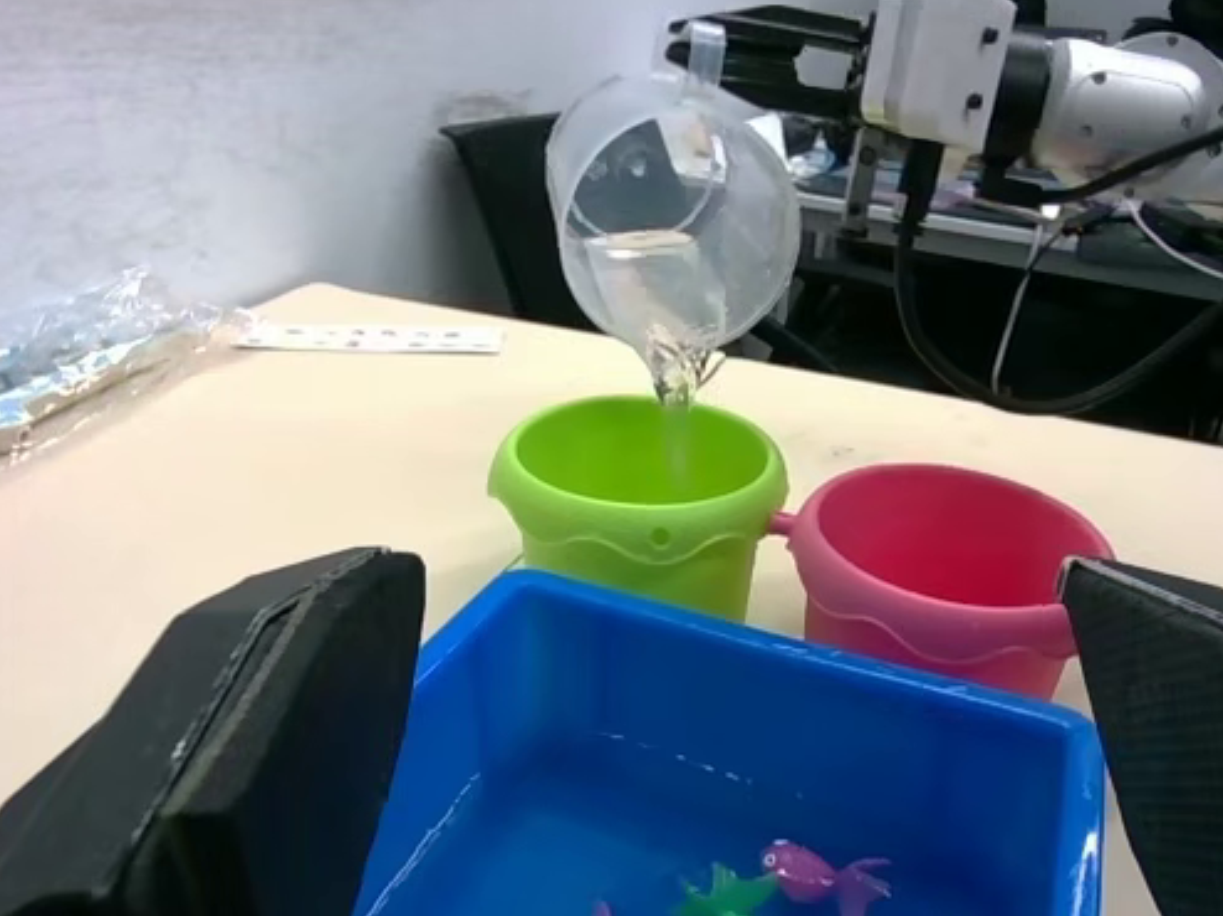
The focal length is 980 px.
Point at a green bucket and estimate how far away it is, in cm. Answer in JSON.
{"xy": [672, 531], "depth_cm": 34.6}
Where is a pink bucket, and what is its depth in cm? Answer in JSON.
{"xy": [927, 563], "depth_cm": 41.1}
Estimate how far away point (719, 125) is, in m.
0.359
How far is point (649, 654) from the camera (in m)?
0.319
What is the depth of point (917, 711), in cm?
28.7
